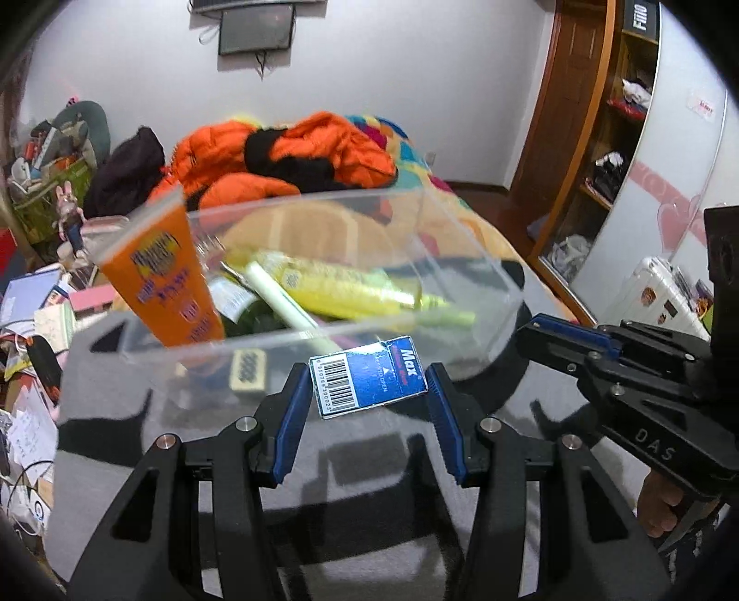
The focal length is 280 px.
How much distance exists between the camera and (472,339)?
0.641 ft

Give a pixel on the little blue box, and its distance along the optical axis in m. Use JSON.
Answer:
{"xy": [368, 377], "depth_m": 0.117}

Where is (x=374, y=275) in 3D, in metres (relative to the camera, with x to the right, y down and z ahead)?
(0.003, -0.017, 0.216)

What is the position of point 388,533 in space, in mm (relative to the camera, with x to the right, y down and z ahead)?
(11, 144, 129)

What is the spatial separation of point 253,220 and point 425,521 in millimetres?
277

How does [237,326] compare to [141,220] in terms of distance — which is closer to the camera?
[141,220]

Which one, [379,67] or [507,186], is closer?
[379,67]

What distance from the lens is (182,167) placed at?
0.584m

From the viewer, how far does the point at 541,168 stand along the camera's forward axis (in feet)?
5.916

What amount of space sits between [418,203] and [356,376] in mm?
216

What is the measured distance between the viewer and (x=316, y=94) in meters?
1.352

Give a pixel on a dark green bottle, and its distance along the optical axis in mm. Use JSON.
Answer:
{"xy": [244, 304], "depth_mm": 189}

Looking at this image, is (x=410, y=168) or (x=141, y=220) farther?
(x=410, y=168)

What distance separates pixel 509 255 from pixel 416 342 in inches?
20.14

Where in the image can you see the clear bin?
(467, 258)

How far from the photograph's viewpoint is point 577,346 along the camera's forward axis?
111 millimetres

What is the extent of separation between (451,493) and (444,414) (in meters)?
0.114

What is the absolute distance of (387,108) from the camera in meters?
1.551

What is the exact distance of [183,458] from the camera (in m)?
0.060

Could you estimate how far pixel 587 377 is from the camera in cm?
9.5

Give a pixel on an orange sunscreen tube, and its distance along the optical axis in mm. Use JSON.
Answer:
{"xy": [169, 282], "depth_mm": 122}
